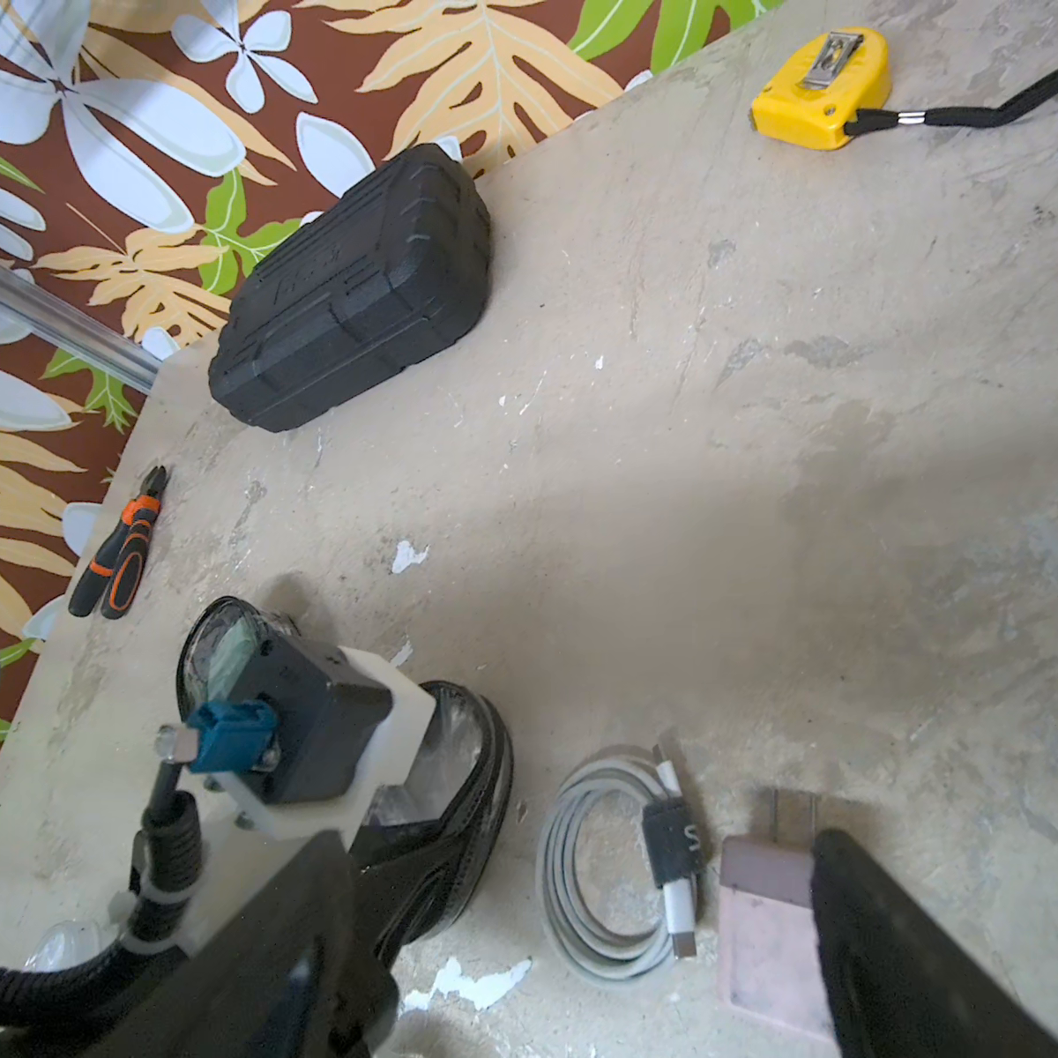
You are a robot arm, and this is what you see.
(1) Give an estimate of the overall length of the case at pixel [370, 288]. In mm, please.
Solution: close to 251 mm
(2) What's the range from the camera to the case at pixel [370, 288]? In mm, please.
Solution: About 388 mm.
